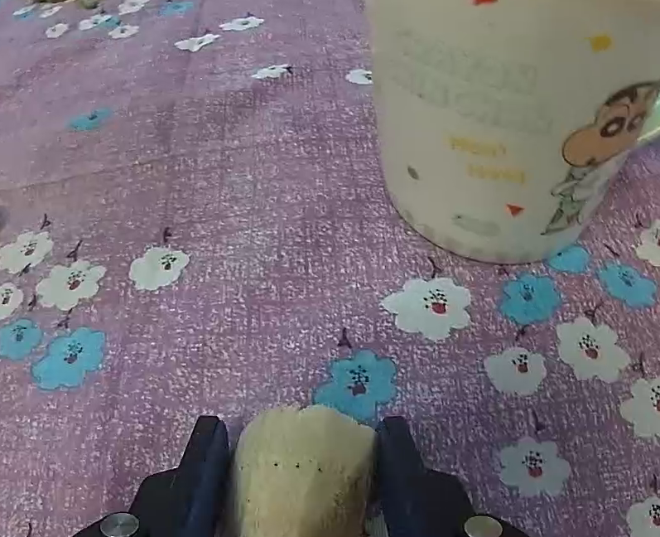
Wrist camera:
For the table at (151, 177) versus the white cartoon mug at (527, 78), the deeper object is the table.
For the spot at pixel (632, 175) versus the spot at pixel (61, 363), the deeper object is the spot at pixel (632, 175).
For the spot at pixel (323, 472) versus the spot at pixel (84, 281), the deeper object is the spot at pixel (84, 281).
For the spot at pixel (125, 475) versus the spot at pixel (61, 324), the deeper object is the spot at pixel (61, 324).
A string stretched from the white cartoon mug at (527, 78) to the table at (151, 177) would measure 152 mm.
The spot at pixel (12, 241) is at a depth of 182 mm.
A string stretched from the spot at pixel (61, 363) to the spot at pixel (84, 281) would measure 33 mm.
